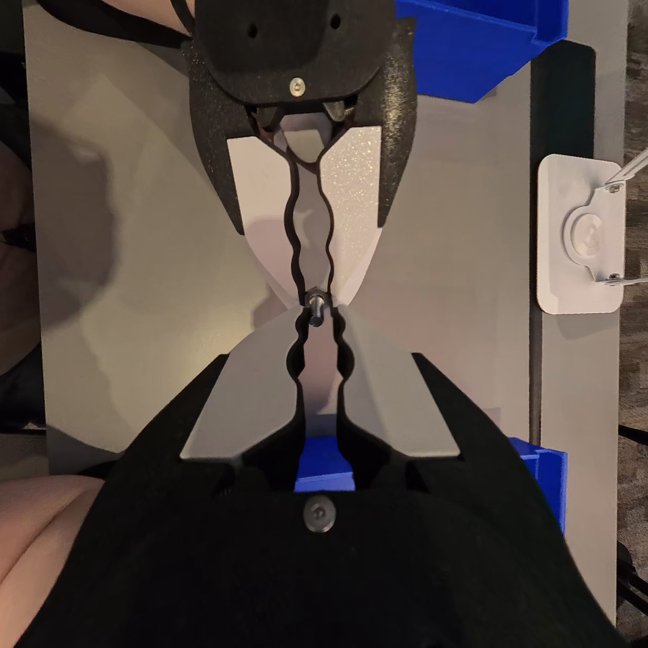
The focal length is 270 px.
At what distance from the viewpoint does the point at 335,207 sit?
12.6cm

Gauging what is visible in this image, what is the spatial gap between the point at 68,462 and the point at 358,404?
1.113 ft

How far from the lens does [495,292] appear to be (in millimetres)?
375

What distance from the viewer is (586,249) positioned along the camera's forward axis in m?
0.394

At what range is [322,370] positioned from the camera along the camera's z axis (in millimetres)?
322

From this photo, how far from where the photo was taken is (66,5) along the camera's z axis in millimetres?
244

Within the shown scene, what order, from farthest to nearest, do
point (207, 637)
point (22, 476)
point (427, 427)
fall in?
point (22, 476)
point (427, 427)
point (207, 637)

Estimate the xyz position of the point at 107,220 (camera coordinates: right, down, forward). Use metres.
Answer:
(-0.213, -0.102, 0.267)

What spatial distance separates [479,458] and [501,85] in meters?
0.505

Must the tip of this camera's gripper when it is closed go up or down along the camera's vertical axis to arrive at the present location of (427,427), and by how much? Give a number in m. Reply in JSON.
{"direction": "down", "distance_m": 0.033}

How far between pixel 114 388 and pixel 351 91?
318 millimetres

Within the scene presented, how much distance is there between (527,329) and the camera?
0.389 m

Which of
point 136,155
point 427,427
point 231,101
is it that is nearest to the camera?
point 427,427

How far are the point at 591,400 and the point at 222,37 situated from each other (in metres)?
0.597

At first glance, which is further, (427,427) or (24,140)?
(24,140)

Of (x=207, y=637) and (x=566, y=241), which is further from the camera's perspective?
(x=566, y=241)

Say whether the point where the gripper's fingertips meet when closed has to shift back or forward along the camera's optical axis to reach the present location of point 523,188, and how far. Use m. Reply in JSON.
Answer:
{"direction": "forward", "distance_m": 0.234}

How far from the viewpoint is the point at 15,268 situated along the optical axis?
0.293 metres

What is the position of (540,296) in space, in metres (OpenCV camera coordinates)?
(0.309, -0.039, 0.388)

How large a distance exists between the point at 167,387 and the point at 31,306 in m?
0.205

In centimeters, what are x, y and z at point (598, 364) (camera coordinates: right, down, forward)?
(42.7, 6.3, 42.3)

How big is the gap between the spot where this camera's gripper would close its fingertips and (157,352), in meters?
0.221

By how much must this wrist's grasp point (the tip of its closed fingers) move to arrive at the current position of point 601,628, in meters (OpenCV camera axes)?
(0.043, 0.052, -0.104)

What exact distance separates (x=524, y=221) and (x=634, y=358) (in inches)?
70.09

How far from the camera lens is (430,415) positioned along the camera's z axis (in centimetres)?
7.4

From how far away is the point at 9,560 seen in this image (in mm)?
182

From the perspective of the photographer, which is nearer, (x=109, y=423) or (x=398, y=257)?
(x=109, y=423)
